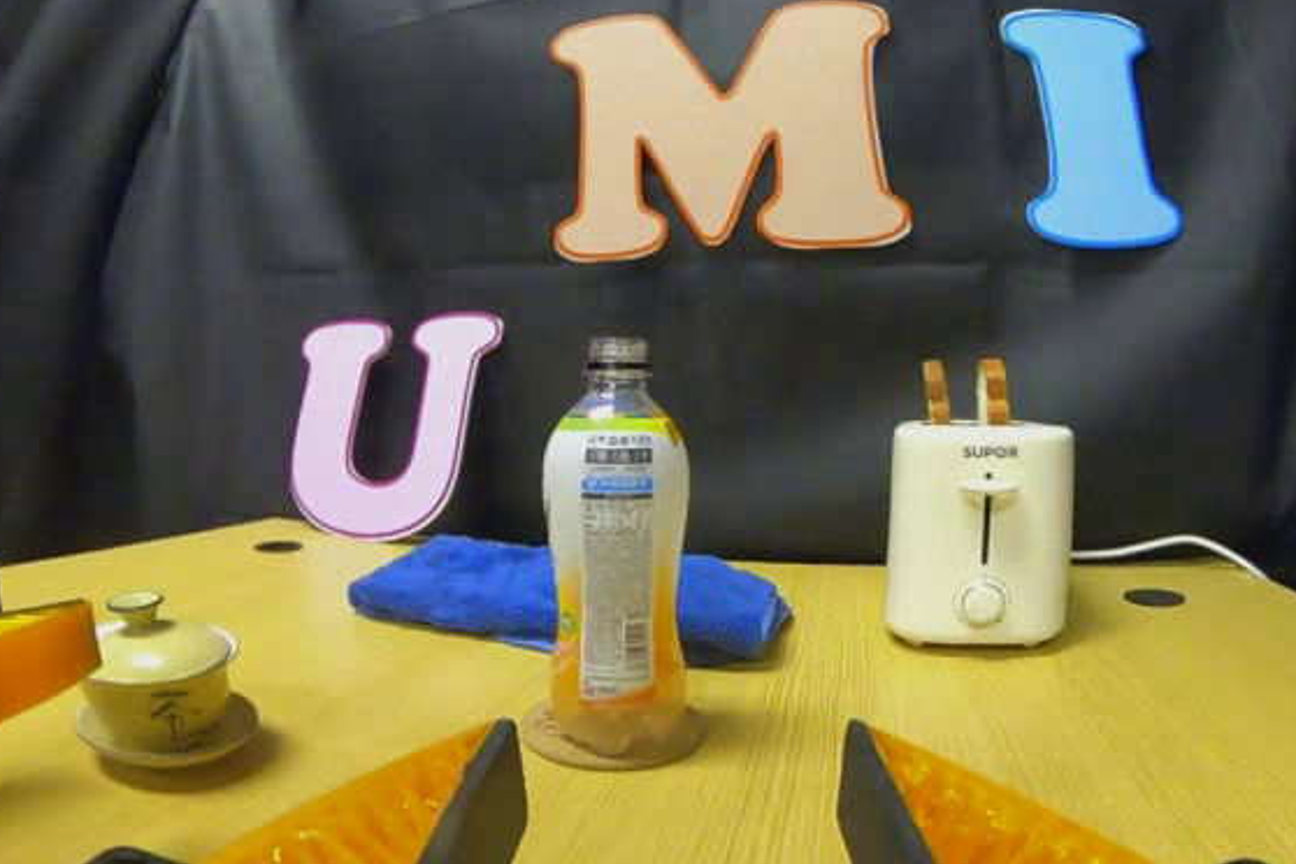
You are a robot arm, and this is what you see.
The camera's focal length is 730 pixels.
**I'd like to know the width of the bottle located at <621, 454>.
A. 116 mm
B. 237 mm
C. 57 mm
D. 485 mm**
C. 57 mm

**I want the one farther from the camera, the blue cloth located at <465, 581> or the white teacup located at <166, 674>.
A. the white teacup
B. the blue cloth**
B. the blue cloth

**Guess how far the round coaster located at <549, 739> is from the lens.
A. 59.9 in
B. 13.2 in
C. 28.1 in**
B. 13.2 in

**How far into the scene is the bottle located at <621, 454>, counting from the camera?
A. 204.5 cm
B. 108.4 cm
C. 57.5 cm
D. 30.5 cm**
D. 30.5 cm

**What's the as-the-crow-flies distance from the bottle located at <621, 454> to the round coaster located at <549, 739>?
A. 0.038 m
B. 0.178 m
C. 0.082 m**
B. 0.178 m

